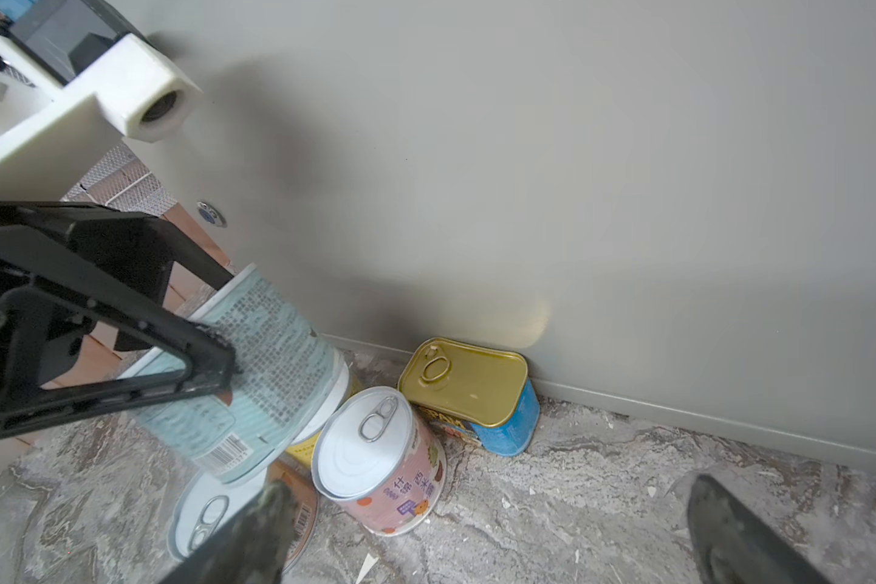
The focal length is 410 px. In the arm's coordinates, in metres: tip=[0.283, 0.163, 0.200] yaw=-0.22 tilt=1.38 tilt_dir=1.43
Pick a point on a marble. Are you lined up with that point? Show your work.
Marble: pixel (549, 550)
Spot straight below the gripper: below the picture
Offset right in the picture ≈ -0.024 m
Offset up in the picture ≈ 0.052 m
Picture right, in the arm's axes = (cos(yaw), sin(yaw)) = (cos(-0.22), sin(-0.22)) = (0.976, -0.218)
Picture up, in the arm's axes = (-sin(yaw), cos(yaw)) = (0.218, 0.976)
Move = offset right * picture right + offset up * picture up = -0.024 * (0.976, -0.218) + 0.052 * (0.218, 0.976) = (-0.012, 0.056) m
New position = tip + move = (0.283, 0.163) + (-0.012, 0.056) = (0.271, 0.219) m
Distance to move = sqrt((-0.012)^2 + 0.056^2) = 0.057 m
Lined up (within 0.02 m)? 0.057 >= 0.02, so no
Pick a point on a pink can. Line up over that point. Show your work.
Pink can: pixel (379, 459)
Spot straight below the gripper: below the picture
Offset right in the picture ≈ -0.116 m
Offset up in the picture ≈ 0.092 m
Picture right, in the arm's axes = (cos(yaw), sin(yaw)) = (cos(-0.22), sin(-0.22)) = (0.976, -0.218)
Picture up, in the arm's axes = (-sin(yaw), cos(yaw)) = (0.218, 0.976)
Move = offset right * picture right + offset up * picture up = -0.116 * (0.976, -0.218) + 0.092 * (0.218, 0.976) = (-0.093, 0.115) m
New position = tip + move = (0.283, 0.163) + (-0.093, 0.115) = (0.190, 0.278) m
Distance to move = sqrt((-0.093)^2 + 0.115^2) = 0.148 m
Lined up to begin with (within 0.02 m)? 0.148 >= 0.02, so no
